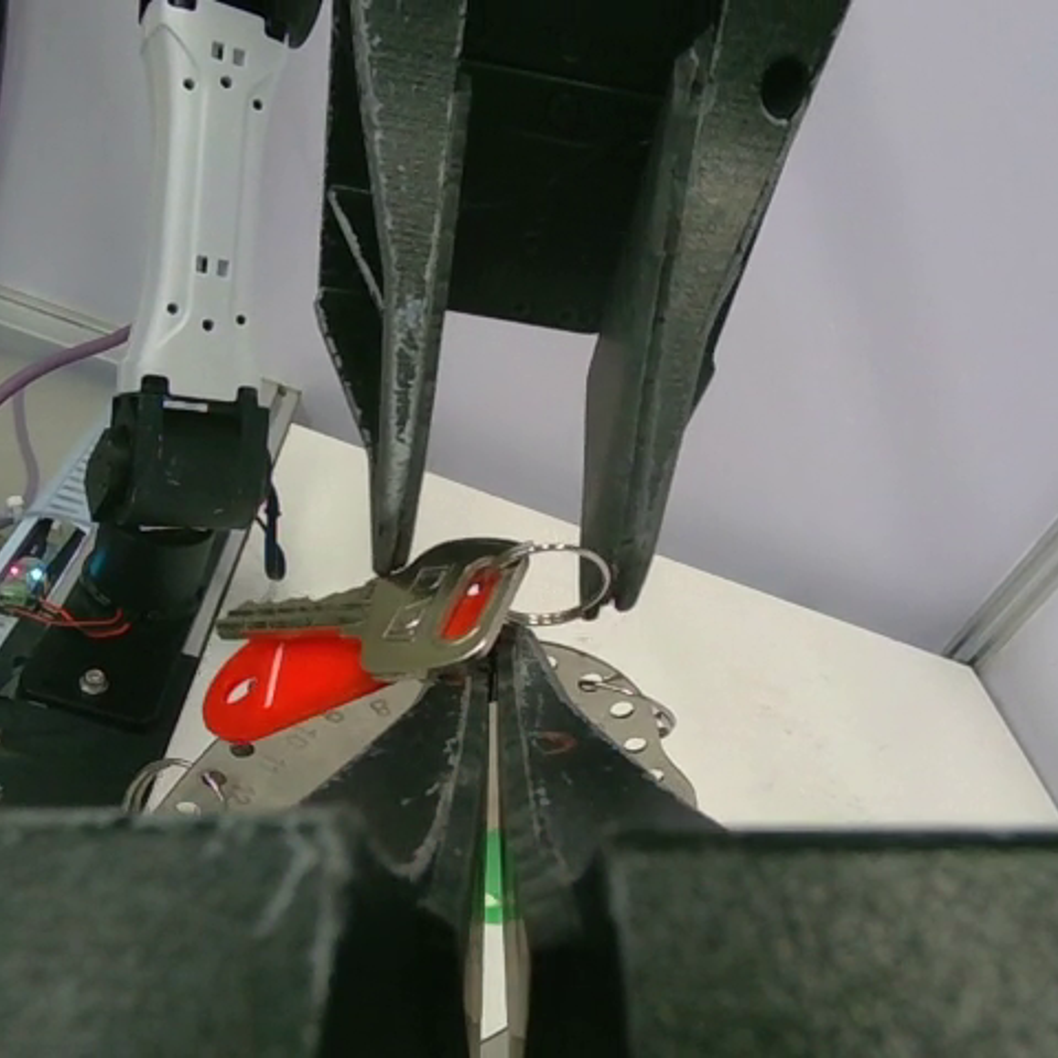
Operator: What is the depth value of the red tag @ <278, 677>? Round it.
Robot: 6 in.
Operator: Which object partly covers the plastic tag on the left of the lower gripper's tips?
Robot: The metal key
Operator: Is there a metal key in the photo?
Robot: Yes, there is.
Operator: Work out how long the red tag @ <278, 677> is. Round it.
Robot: 1 in.
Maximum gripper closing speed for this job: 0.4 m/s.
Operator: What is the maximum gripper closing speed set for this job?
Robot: 0.4 m/s
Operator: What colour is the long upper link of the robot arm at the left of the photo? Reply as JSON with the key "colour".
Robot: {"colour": "white"}
